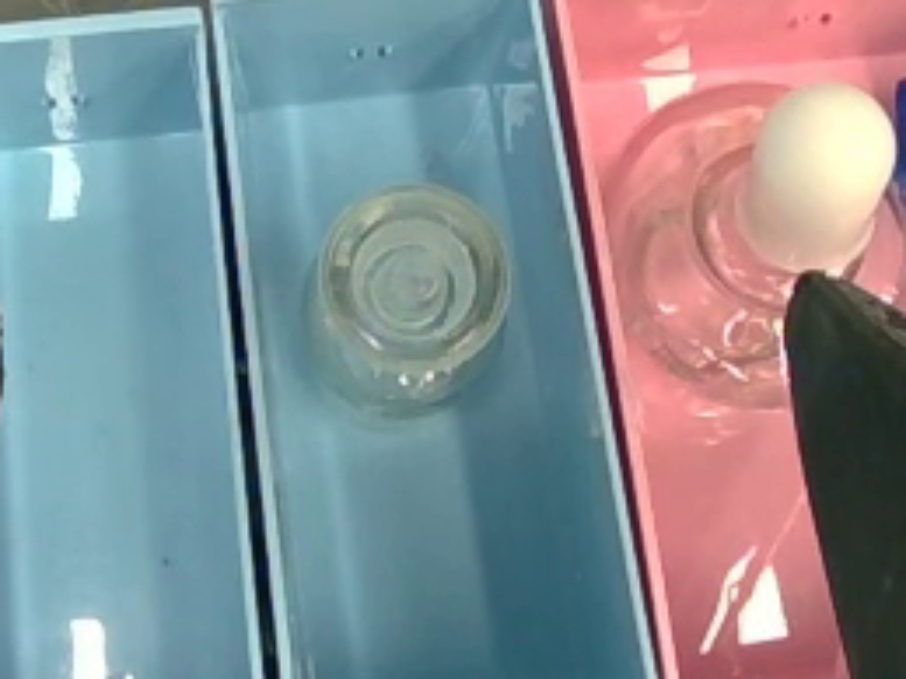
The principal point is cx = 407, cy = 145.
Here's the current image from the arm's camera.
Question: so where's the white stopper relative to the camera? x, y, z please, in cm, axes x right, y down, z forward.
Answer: (7.9, 0.5, 26.4)

